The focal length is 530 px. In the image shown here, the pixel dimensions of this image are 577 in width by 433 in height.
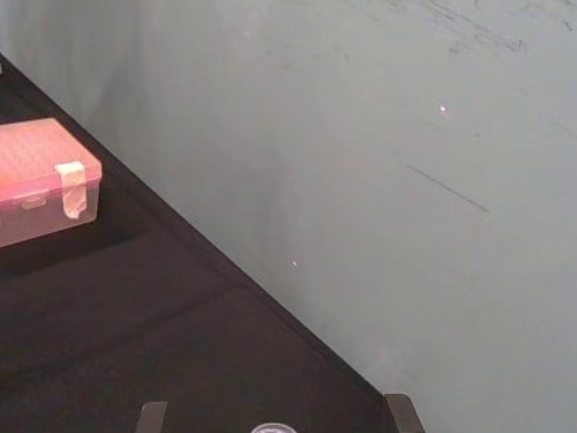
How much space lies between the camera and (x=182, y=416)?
312mm

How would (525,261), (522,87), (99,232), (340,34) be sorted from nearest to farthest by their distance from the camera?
(99,232) < (522,87) < (525,261) < (340,34)

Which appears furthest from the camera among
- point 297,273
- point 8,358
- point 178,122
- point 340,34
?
point 178,122

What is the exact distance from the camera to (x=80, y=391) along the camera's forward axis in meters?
0.31

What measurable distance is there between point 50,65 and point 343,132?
890 mm

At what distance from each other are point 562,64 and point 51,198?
1.642 feet

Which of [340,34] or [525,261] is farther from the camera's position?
[340,34]

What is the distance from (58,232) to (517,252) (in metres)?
0.51

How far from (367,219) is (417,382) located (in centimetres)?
26.1

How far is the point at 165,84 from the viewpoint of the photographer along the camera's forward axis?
995 millimetres

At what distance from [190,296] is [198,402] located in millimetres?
91

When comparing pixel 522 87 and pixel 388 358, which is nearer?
pixel 522 87

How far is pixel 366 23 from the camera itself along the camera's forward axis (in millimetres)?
686

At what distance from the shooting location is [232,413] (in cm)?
32.2

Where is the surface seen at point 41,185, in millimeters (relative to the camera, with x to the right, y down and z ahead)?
(-178, -22, 370)

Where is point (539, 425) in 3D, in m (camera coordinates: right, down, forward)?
(0.321, 0.268, 0.691)

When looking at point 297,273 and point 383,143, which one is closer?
point 383,143

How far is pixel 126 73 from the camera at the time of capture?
1.07 meters

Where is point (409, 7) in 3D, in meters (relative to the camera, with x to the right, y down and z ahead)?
(0.142, -0.247, 0.642)

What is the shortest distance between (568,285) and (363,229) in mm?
274

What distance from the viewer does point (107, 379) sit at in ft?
1.04

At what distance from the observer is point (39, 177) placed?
1.209ft

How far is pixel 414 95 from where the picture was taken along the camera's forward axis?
2.200 feet
